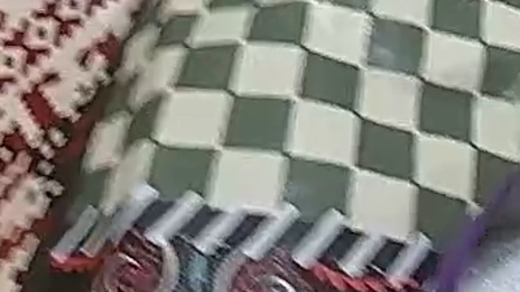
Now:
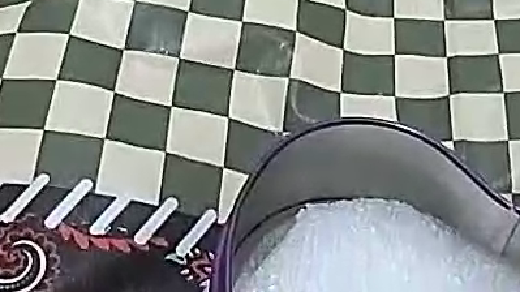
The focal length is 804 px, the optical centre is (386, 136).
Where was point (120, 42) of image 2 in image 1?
[359, 59]
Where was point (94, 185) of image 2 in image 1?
[345, 219]
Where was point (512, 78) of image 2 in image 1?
out of view
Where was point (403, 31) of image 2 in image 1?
out of view
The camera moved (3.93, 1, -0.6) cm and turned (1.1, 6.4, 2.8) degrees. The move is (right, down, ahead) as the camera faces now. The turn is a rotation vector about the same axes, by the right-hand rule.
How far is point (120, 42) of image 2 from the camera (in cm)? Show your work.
Match in image 1: (359, 59)
Lens distortion: too large to triangulate
Depth by eye: about 19.7 cm
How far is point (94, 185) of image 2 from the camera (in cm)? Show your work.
Match in image 1: (345, 219)
Lens distortion: too large to triangulate
Depth by eye: about 17.2 cm
